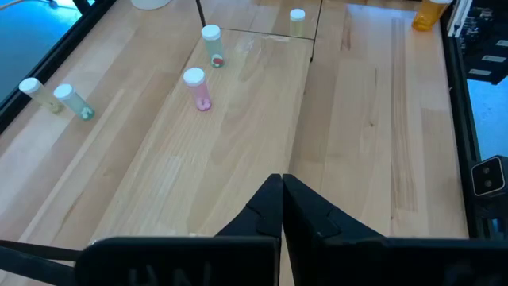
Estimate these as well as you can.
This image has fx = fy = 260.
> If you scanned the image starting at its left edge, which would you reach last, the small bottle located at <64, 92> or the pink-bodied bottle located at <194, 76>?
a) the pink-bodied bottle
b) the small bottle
a)
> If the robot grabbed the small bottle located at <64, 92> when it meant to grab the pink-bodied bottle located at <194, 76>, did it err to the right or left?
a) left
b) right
a)
